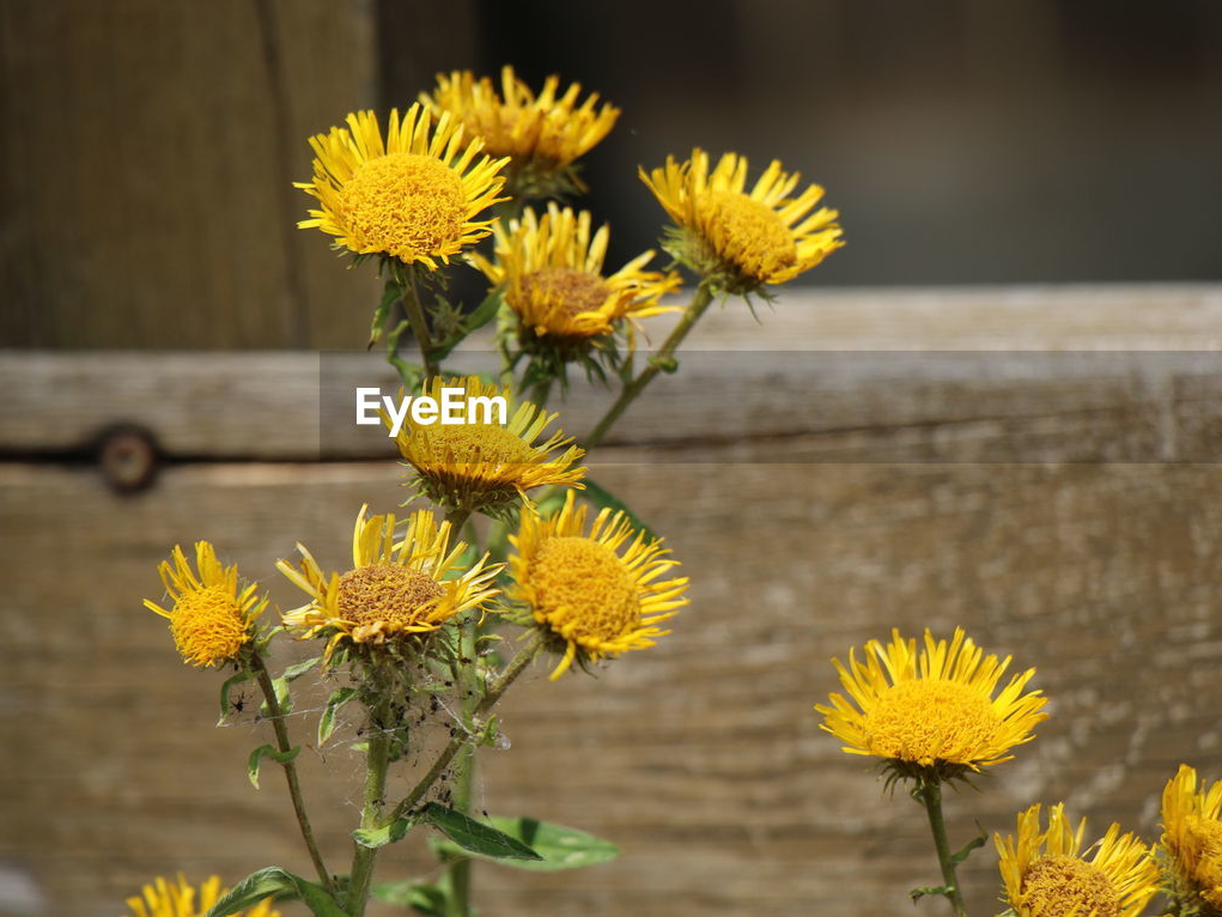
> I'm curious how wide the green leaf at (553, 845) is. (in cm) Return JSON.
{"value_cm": 0.8}
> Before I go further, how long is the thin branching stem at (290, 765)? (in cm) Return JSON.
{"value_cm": 3.5}
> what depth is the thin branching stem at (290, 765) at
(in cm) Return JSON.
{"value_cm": 28.8}
